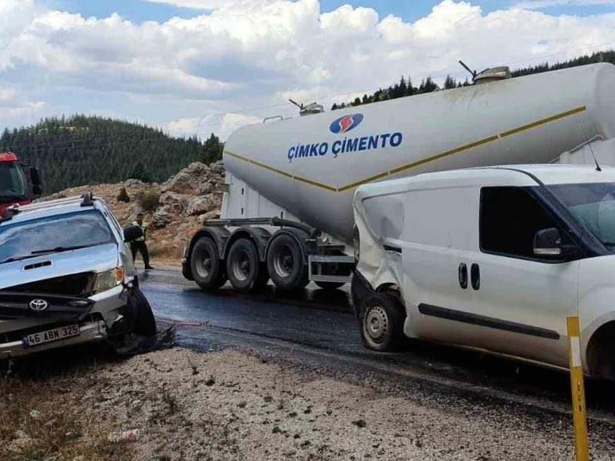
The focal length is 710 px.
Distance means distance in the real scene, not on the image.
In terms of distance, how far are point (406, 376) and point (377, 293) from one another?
1317 millimetres

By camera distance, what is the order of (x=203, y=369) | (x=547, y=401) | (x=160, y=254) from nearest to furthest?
(x=547, y=401) < (x=203, y=369) < (x=160, y=254)

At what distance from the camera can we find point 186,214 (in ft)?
120

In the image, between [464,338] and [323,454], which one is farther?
[464,338]

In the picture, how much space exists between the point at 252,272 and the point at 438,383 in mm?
7422

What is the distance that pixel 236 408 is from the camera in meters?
5.67

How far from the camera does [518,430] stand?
480 centimetres

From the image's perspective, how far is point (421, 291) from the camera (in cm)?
675

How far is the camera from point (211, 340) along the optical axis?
29.0ft

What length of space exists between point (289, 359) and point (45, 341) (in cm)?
252

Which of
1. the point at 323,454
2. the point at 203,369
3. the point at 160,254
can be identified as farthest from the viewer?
the point at 160,254

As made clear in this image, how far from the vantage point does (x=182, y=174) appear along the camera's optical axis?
4121 centimetres

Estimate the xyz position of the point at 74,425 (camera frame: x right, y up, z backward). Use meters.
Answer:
(-1.79, -1.50, -5.57)

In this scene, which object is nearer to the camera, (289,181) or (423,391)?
(423,391)

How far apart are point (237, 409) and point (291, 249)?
22.9 ft

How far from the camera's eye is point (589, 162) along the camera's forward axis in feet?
27.9

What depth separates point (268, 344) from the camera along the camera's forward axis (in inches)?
331

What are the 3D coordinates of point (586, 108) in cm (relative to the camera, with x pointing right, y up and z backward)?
(336, 146, -848)

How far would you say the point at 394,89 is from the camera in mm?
63955

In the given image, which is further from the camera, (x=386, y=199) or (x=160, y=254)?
(x=160, y=254)

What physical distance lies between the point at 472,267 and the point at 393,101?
578cm

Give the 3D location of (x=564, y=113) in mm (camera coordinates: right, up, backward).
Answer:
(3157, 1440, -8647)

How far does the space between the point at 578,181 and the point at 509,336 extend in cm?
138
